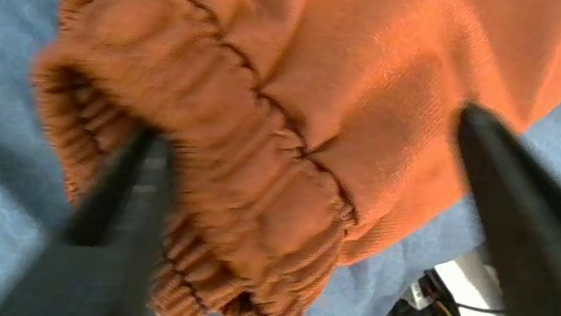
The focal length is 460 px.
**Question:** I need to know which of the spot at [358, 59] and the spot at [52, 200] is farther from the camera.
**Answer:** the spot at [52, 200]

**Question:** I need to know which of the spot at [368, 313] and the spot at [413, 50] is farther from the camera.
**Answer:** the spot at [368, 313]

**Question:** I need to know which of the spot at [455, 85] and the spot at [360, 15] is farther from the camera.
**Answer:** the spot at [455, 85]

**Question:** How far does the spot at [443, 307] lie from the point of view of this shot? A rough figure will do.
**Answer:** 662 mm

